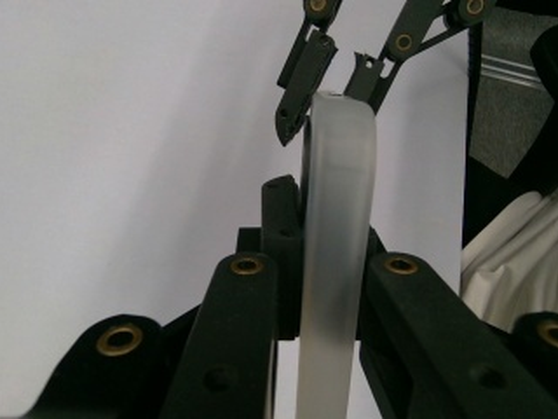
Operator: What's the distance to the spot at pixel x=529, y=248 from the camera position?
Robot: 339 millimeters.
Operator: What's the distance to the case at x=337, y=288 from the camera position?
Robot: 83 millimeters.
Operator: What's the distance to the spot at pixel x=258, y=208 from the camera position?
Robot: 304 millimeters.
